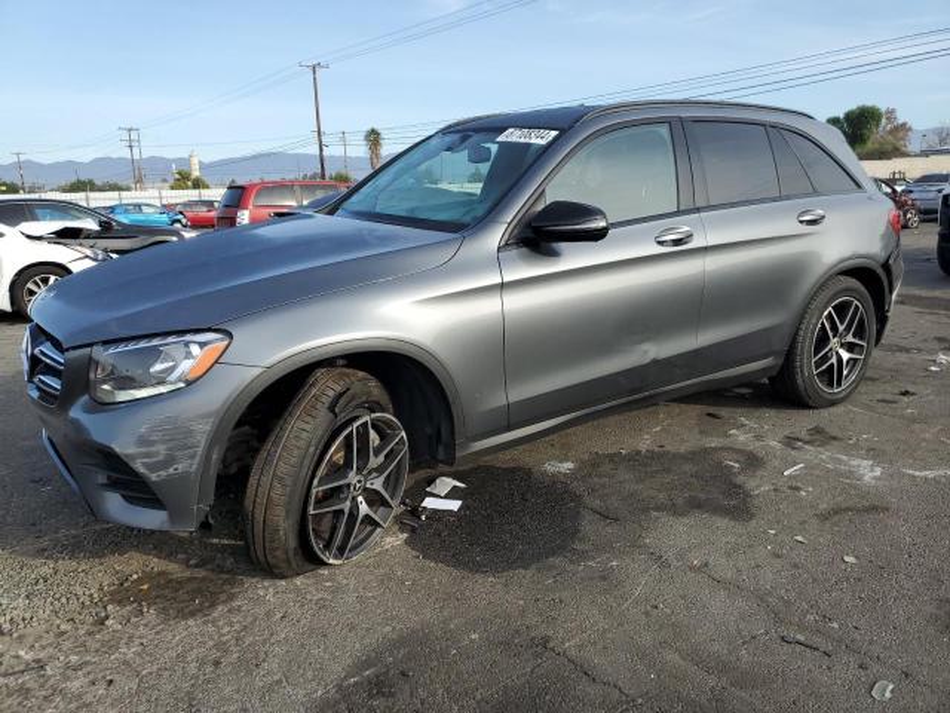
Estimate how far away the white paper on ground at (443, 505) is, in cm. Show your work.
Opposite edges: (421, 502), (460, 506)
Real span ~ 18.0 cm
Span in the image = sqrt((460 - 421)**2 + (506 - 502)**2) = 39 px
Focal length ~ 760 px
Distance = focal length * real span / span in the image = 760 * 18.0 / 39 = 350.8 cm
